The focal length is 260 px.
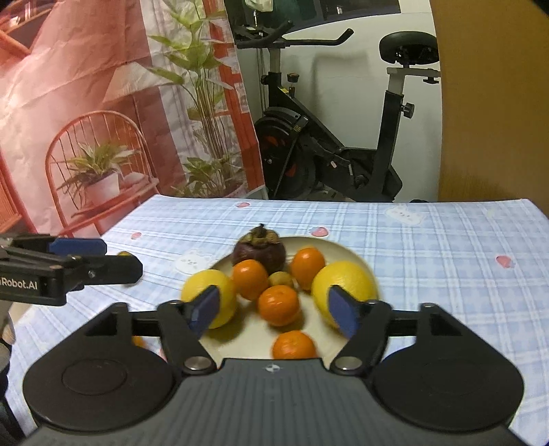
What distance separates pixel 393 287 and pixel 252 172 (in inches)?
40.38

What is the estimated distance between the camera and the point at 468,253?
250 mm

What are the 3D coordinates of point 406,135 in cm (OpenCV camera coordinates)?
(59.8, -40.9, 97.8)

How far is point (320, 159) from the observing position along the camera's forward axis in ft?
3.611

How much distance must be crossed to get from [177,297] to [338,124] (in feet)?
3.947

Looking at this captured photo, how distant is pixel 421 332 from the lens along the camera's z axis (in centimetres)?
6.2

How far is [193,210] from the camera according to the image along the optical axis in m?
0.505

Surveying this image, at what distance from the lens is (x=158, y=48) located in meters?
0.717

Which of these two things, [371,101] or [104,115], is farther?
[371,101]

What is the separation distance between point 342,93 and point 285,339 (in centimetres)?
122.3

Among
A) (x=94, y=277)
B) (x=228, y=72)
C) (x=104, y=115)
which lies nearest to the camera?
(x=94, y=277)

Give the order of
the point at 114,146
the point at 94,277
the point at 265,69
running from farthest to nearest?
the point at 265,69
the point at 114,146
the point at 94,277

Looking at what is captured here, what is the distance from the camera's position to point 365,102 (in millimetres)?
1039

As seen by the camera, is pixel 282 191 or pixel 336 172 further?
pixel 282 191

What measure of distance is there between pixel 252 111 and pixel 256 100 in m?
0.094

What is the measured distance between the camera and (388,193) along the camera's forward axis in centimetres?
93.9

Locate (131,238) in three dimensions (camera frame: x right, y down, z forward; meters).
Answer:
(-0.278, 0.023, 0.448)

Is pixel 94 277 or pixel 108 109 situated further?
pixel 108 109

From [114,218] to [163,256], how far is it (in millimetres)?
622

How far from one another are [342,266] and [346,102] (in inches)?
45.47

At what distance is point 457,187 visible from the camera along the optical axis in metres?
0.426

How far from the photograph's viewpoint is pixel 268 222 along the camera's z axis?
1.340 feet

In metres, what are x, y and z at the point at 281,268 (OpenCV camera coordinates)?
(0.009, 0.046, 0.277)
